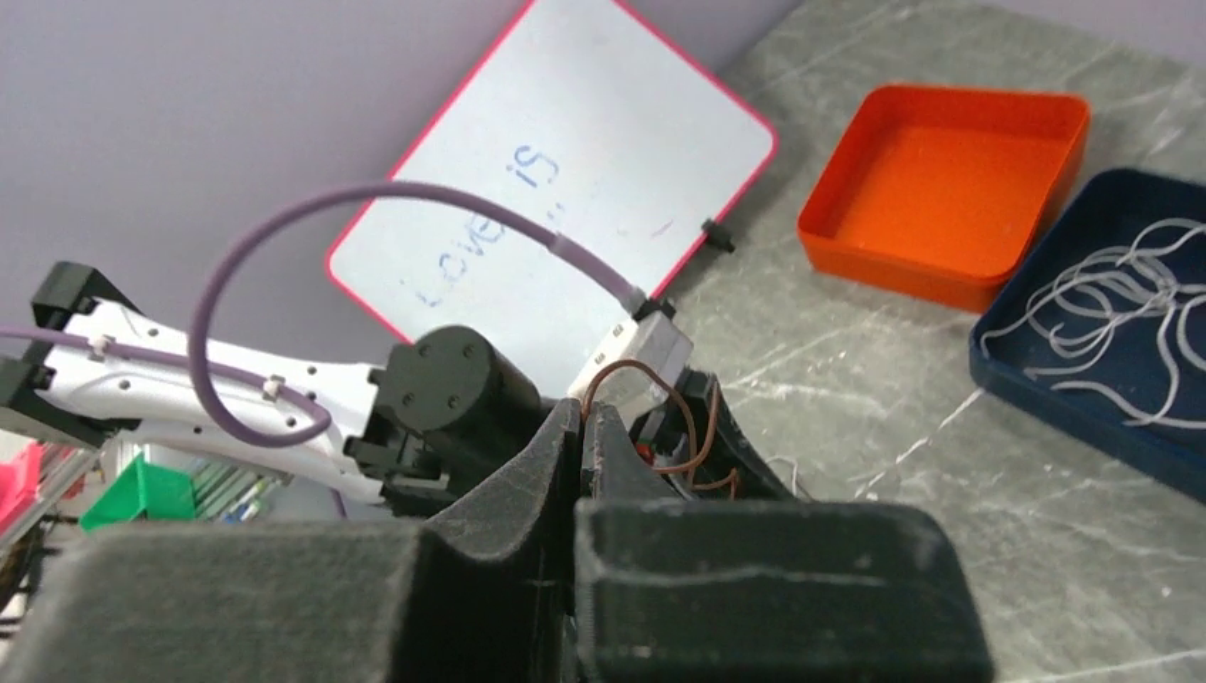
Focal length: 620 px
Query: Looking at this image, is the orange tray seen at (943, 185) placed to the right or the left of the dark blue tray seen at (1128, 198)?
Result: Left
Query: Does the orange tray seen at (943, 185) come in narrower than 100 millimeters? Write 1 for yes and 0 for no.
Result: 0
